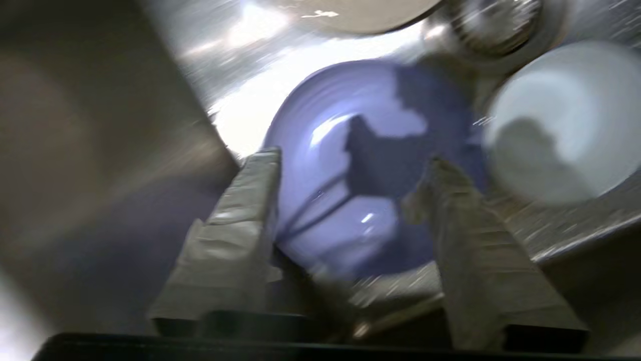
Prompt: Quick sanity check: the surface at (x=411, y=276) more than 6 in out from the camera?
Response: yes

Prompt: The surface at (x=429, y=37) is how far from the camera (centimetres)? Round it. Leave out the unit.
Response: 28

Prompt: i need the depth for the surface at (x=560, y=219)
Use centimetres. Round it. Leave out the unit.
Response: 30

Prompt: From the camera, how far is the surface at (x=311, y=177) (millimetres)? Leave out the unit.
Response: 298

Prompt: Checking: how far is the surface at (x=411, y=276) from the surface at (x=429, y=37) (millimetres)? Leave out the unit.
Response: 223

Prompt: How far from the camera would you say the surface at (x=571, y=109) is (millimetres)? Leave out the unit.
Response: 277

